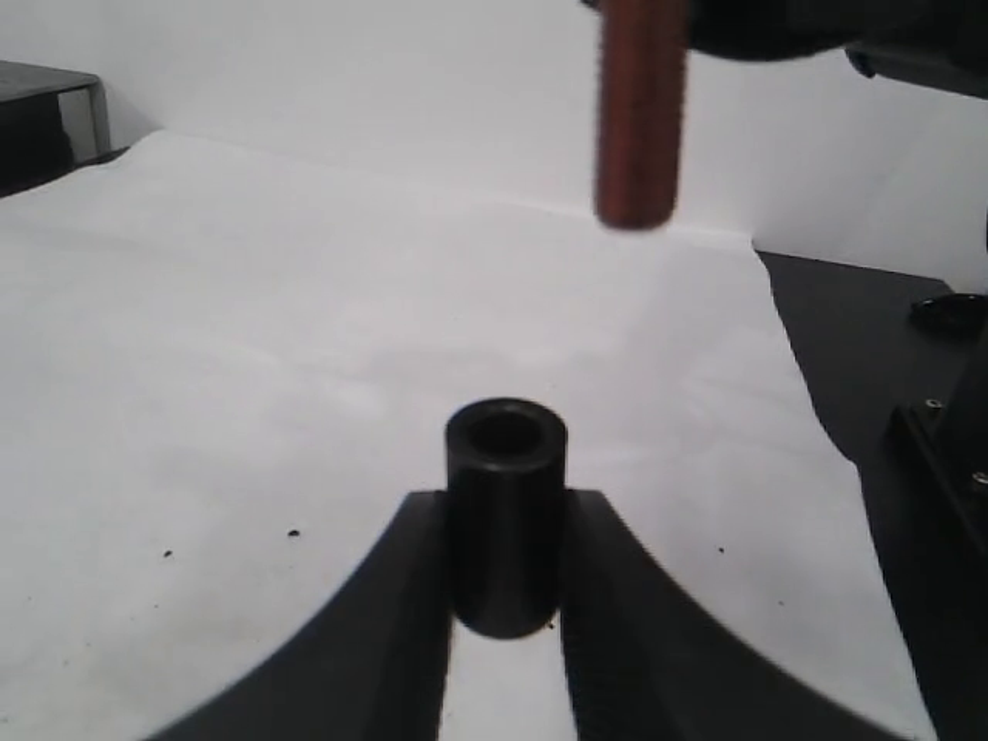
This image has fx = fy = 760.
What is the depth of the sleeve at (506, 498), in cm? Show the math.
Real span ~ 3.6 cm
Opposite edges: (506, 397), (506, 638)
Span in pixels = 638 - 397 = 241 px
Distance = focal length * real span / span in pixels = 760 * 3.6 / 241 = 11.4 cm
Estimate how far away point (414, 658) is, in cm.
8.0
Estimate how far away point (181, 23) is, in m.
0.680
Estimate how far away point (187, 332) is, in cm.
42.0
